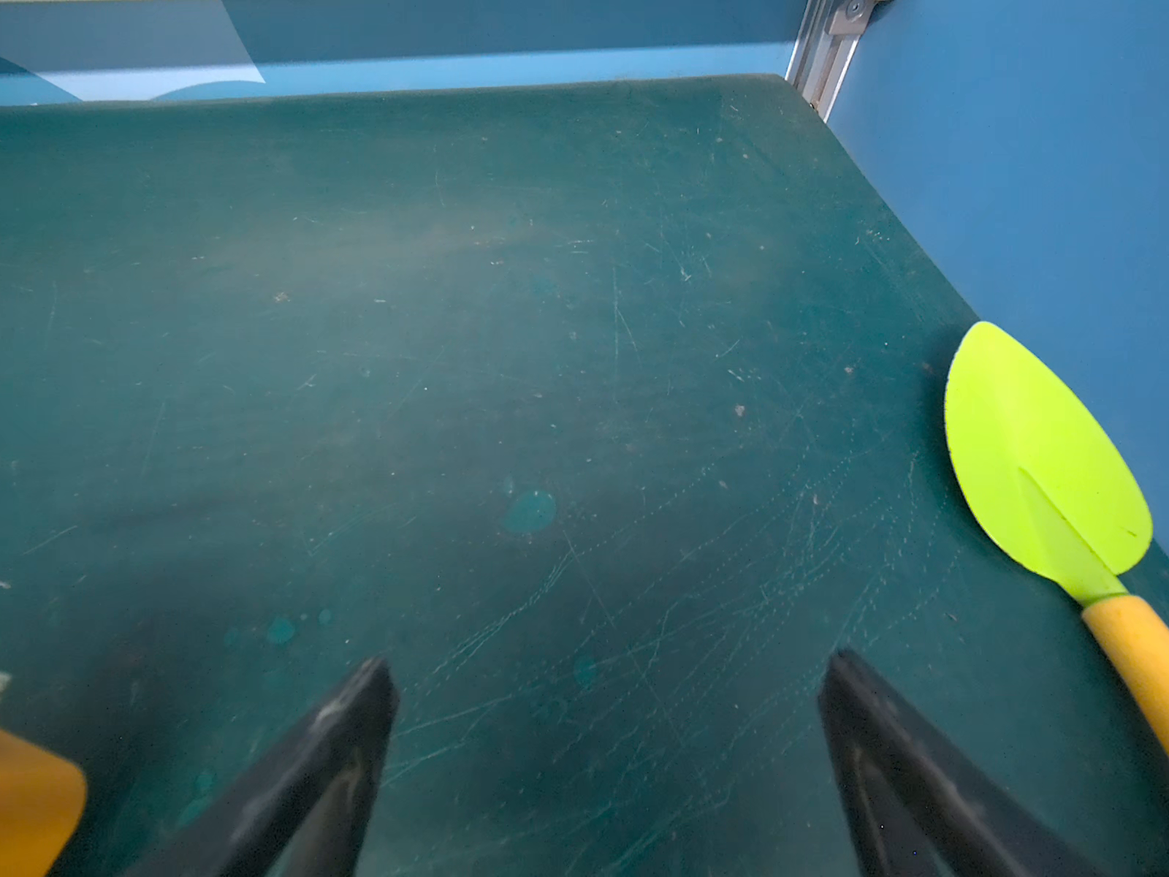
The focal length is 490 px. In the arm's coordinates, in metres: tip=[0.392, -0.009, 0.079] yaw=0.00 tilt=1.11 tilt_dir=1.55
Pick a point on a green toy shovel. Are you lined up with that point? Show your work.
Green toy shovel: pixel (1034, 455)
Where the gripper would land if lowered vertically: (587, 738)
Error right in the picture ≈ 0.188 m
Error up in the picture ≈ 0.098 m
Picture right, in the arm's axes = (cos(yaw), sin(yaw)) = (cos(0.00), sin(0.00)) = (1.000, 0.000)
Picture up, in the arm's axes = (-sin(yaw), cos(yaw)) = (0.000, 1.000)
Move = error right × picture right + error up × picture up = 0.188 × (1.000, 0.000) + 0.098 × (0.000, 1.000) = (0.188, 0.098) m
New position = tip + move = (0.392, -0.009) + (0.188, 0.098) = (0.580, 0.089) m
Distance to move = √(0.188² + 0.098²) = 0.212 m
Lined up (within 0.02 m)? 0.212 ≥ 0.02, so no
